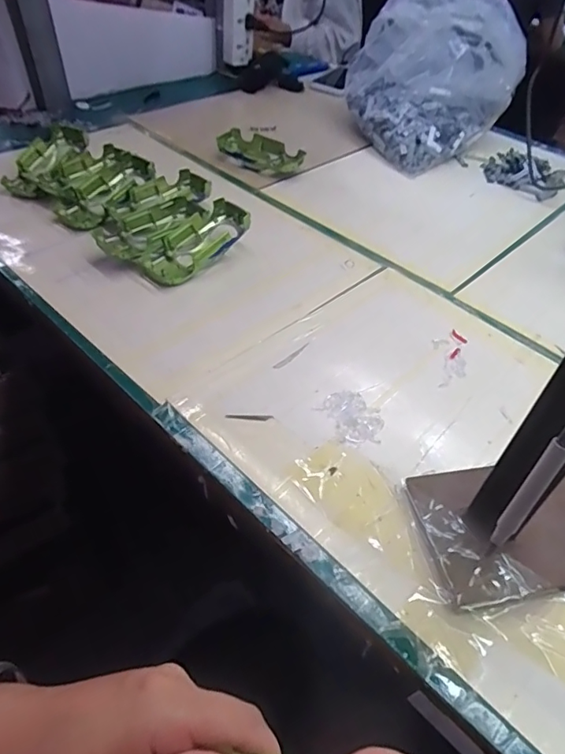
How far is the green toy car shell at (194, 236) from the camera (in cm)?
57.0
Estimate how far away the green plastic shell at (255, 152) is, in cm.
76.6
